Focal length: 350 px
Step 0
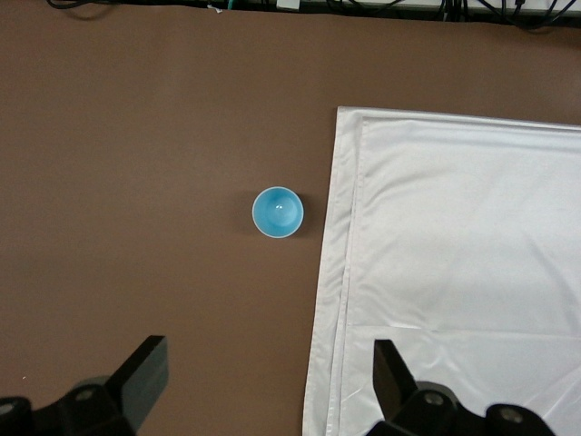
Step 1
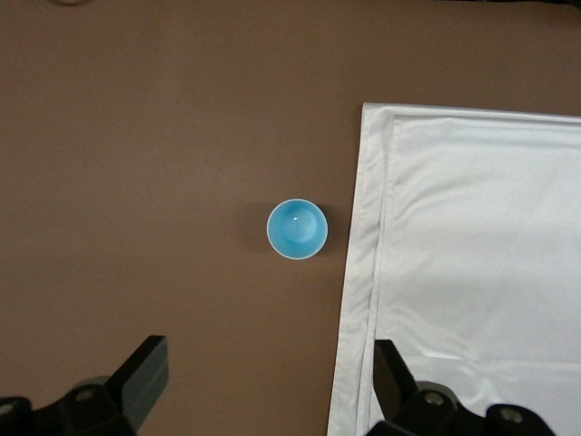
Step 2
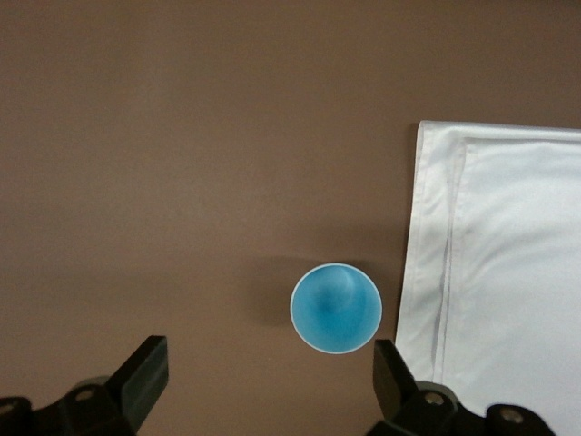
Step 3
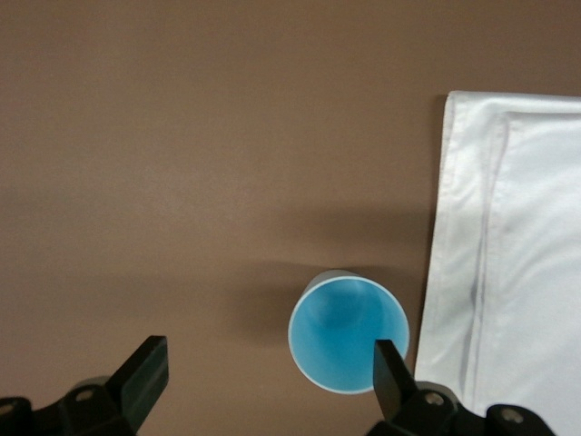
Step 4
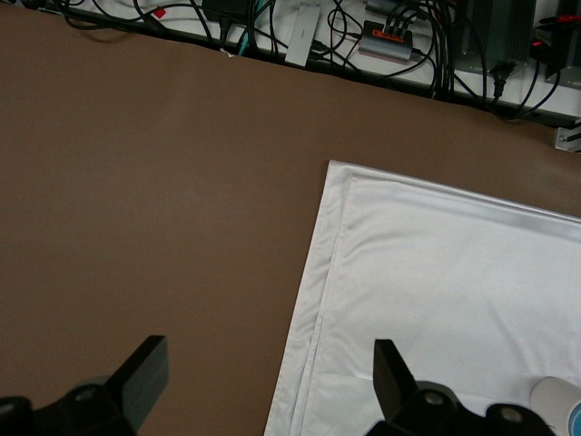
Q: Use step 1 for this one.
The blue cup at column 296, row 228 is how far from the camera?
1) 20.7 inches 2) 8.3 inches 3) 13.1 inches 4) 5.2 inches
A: 1)
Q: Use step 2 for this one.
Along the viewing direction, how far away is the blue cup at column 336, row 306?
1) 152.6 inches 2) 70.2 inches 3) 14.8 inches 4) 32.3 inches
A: 3)
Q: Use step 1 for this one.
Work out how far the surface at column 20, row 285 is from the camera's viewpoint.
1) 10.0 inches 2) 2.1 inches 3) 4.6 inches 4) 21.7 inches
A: 4)
